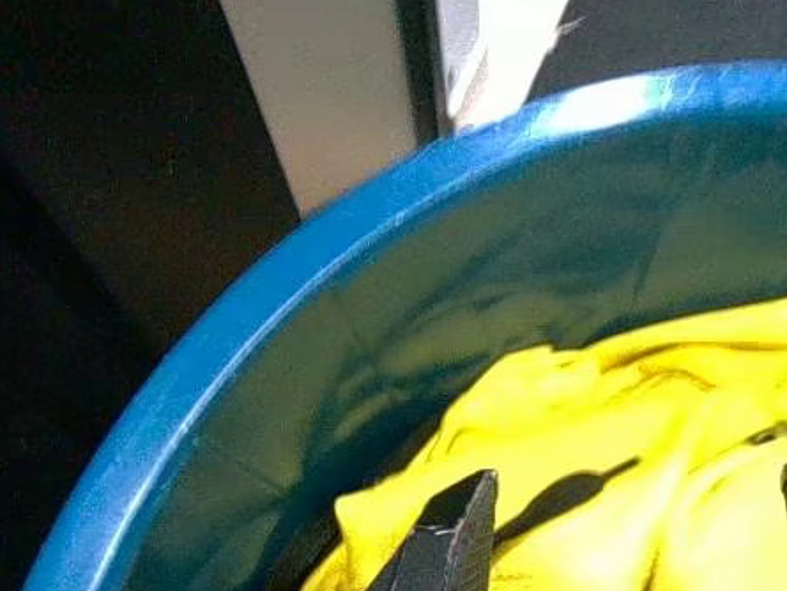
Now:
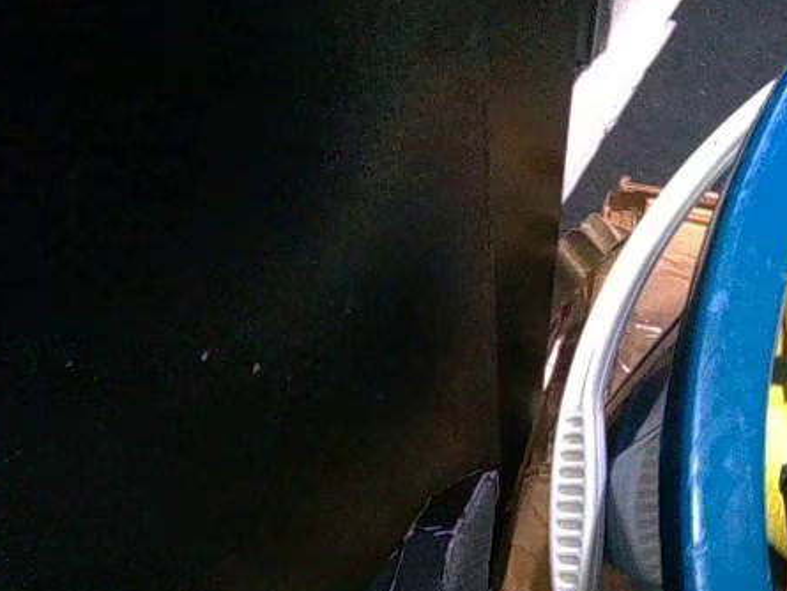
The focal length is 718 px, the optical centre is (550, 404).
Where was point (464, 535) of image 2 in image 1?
on the gripper
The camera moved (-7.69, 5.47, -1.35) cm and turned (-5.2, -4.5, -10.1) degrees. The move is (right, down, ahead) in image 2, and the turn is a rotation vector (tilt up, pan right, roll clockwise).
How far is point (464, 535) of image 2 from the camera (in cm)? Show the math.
Match in image 1: it moves with the camera, so can't triangulate
Depth ≈ 9.7 cm
